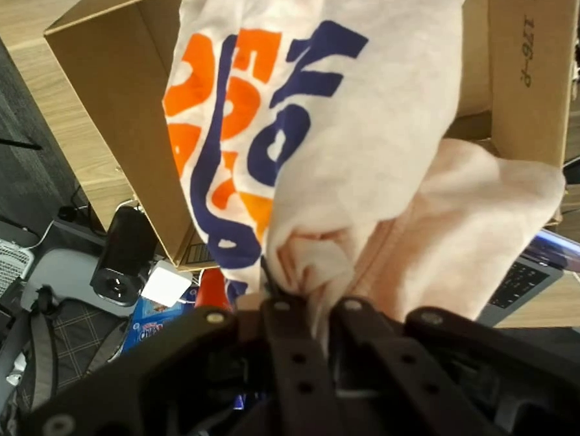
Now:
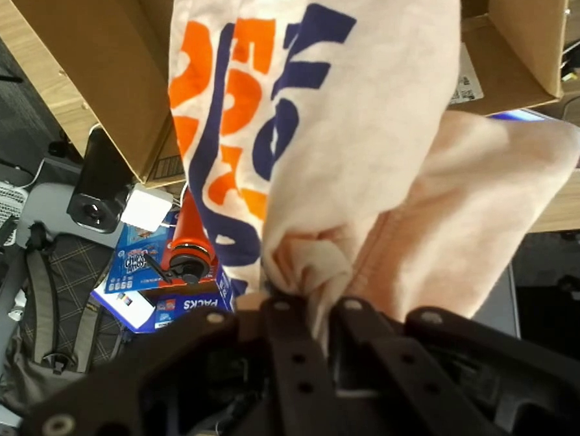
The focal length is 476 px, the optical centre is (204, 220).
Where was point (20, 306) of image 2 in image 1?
[19, 370]
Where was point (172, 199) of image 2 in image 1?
[192, 277]
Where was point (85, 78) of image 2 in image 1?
[136, 173]
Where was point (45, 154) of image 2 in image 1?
[53, 217]
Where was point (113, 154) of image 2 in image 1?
[137, 229]
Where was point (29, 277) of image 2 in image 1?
[31, 340]
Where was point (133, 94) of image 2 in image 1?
[172, 185]
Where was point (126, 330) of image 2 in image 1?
hidden
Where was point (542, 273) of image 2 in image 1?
hidden
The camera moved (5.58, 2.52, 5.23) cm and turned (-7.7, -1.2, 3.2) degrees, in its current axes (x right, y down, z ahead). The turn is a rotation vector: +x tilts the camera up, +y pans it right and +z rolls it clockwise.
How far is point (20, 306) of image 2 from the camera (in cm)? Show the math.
Match in image 1: (19, 370)
Lens distortion: small
Corrected for the turn = (19, 370) rotated by (7.7, 1.2, -3.2) degrees = (43, 311)
Disparity in x = 43 - 20 = 23 px
Pixels from centre = 43 - 204 = -161 px
Depth = (focal length * move right - pixels from centre * move ahead) / disparity = (476 * 5.58 - (-161) * 5.23) / 23 = (2656.08 - (-842.03)) / 23 = 3498.11 / 23 = 152.1 cm
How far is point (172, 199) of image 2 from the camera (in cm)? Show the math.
Match in image 1: (192, 277)
Lens distortion: small
Corrected for the turn = (192, 277) rotated by (7.7, 1.2, -3.2) degrees = (203, 213)
Disparity in x = 203 - 172 = 31 px
Pixels from centre = 203 - 204 = -1 px
Depth = (focal length * move right - pixels from centre * move ahead) / disparity = (476 * 5.58 - (-1) * 5.23) / 31 = (2656.08 - (-5.23)) / 31 = 2661.31 / 31 = 85.8 cm
